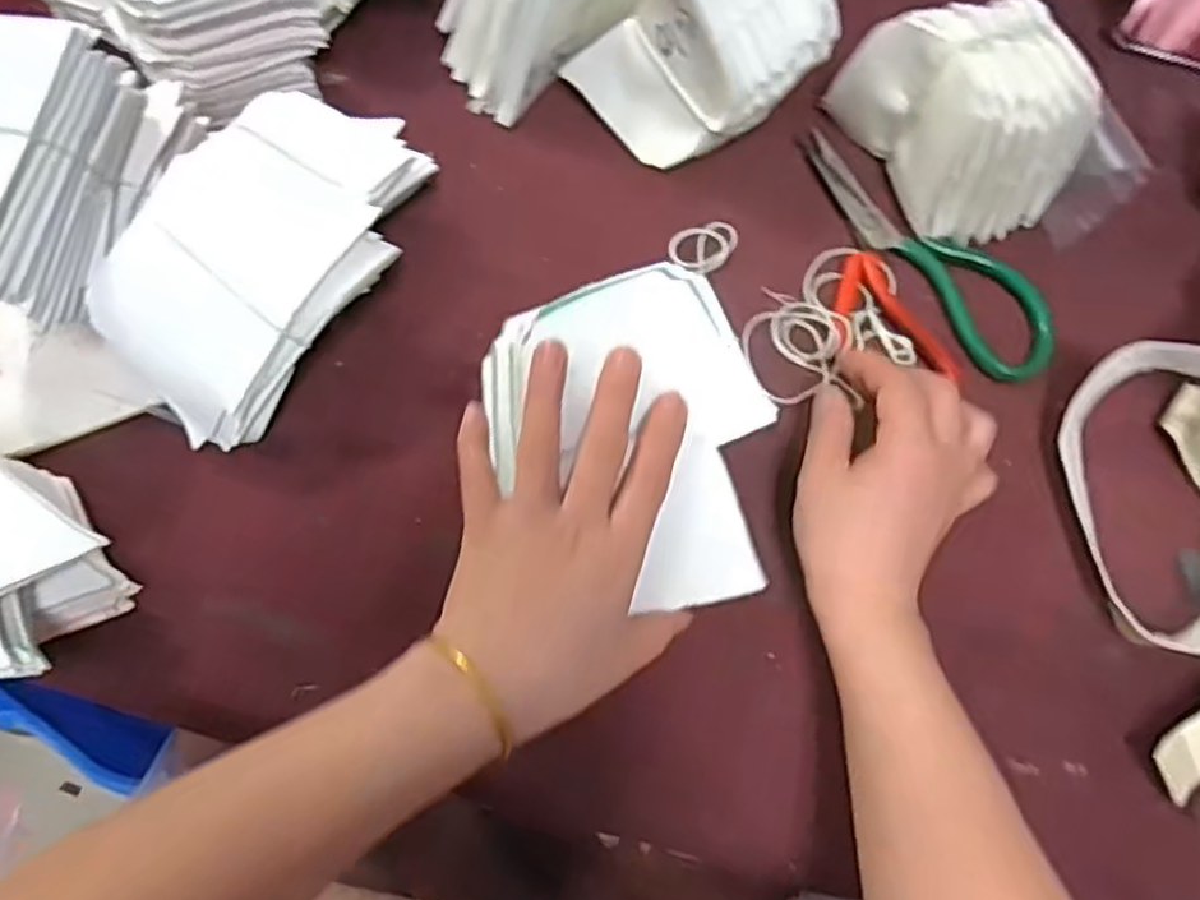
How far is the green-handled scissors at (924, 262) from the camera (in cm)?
49.0
